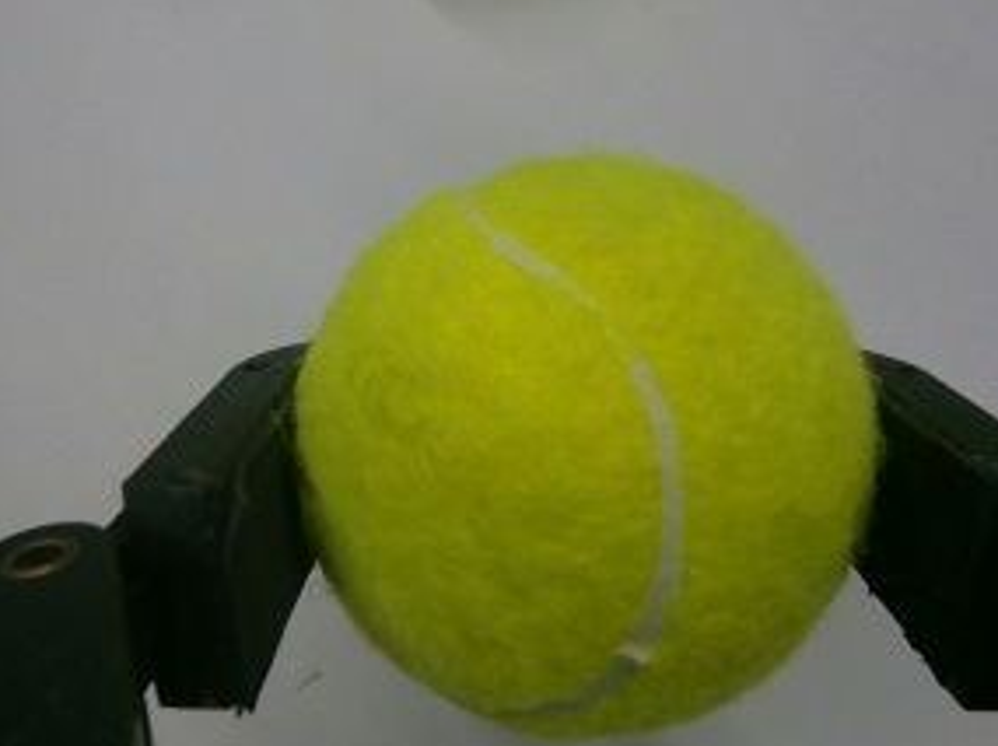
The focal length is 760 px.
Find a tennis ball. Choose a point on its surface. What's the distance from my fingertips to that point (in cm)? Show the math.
Where the fingertips would meet: at (566, 394), depth ≈ 11.2 cm
Tennis ball: at (586, 436), depth ≈ 6.6 cm
Ahead = object depth − fingertip depth = 6.6 − 11.2 = -4.6 cm
Right of the fingertips ≈ -0.2 cm
Down from the fingertips ≈ 0.1 cm
Straight-line distance = √(ahead² + right² + down²) = √((-4.6)² + (-0.2)² + 0.1²) = 4.6 cm
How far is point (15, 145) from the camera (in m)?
0.219
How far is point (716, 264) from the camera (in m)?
0.073
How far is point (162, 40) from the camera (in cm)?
23.6
